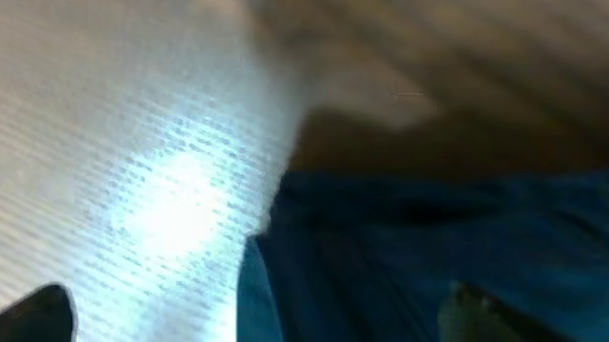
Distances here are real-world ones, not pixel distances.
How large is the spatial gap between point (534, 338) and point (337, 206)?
0.119 m

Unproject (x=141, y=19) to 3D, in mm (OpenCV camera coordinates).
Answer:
(-66, -61, 177)

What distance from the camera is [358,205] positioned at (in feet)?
0.633

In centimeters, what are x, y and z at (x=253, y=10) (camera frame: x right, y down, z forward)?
(-2.0, -6.3, 17.7)

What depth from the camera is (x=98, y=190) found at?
201 mm

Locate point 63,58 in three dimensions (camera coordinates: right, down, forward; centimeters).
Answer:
(-10.1, -4.7, 18.2)

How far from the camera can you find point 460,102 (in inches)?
7.45

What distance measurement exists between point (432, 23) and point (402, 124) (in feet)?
0.133

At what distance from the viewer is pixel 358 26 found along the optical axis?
0.179 meters

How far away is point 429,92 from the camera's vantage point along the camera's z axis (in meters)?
0.188

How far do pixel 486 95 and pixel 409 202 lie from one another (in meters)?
0.052

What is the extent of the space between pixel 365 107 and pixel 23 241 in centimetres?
17.1

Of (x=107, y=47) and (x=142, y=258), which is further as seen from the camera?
(x=142, y=258)

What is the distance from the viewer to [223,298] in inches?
8.61

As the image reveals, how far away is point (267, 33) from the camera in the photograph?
0.179m

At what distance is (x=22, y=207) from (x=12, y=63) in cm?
6.7

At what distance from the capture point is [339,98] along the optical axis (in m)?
0.188

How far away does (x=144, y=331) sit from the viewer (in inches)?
8.88

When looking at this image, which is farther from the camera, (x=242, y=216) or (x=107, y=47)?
(x=242, y=216)

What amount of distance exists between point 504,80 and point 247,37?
10.2 cm
